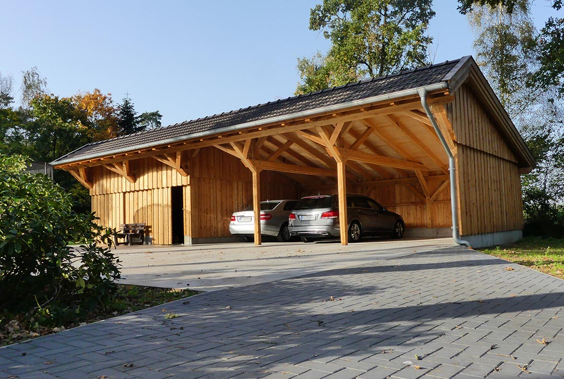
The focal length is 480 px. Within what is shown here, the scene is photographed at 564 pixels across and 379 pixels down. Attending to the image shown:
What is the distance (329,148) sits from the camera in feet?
41.8

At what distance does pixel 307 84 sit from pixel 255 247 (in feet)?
75.6

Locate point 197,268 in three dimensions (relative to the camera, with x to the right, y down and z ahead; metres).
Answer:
(-1.55, 1.45, 8.73)

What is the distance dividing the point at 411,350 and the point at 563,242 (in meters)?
14.9

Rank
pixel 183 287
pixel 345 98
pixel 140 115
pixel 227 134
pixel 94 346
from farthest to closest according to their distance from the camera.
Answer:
pixel 140 115 > pixel 227 134 > pixel 345 98 > pixel 183 287 > pixel 94 346

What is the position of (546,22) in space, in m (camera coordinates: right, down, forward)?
(10.22, -6.46, 18.38)

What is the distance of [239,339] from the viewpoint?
4020 mm

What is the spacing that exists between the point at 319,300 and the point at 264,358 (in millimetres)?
2169

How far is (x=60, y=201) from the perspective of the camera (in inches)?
215

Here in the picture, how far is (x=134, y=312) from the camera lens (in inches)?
200

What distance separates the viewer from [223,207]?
1784cm

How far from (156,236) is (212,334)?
13.9 m

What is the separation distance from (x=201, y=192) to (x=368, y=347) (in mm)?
13779

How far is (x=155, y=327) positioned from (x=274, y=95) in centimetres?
3975

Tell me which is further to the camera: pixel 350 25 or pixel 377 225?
pixel 350 25

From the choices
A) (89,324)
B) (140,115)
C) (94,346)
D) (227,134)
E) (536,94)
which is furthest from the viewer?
(140,115)

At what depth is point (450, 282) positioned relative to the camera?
6.72 metres

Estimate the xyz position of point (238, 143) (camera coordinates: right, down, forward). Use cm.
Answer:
(-136, -143, 1484)

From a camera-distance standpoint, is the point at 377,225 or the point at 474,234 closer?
the point at 474,234

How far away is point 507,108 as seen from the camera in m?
28.6

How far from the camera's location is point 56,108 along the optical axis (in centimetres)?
3372

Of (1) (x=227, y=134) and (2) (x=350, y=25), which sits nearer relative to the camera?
(1) (x=227, y=134)

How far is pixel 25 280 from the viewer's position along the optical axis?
5020mm
